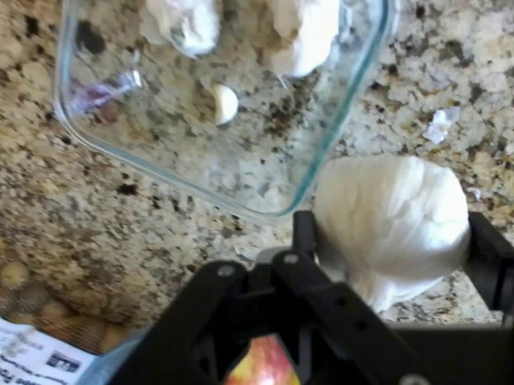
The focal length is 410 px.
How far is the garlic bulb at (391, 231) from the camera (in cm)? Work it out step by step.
Physical size: about 5.2 cm
Edge pixels: (386, 153), (396, 303)
Size in the image = sqrt((396 - 386)^2 + (303 - 153)^2) = 150 px
Distance = focal length * physical size / size in the image = 410 * 5.2 / 150 = 14.2 cm
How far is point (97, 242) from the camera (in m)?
0.374
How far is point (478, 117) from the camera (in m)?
0.280
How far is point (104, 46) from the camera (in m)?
0.289
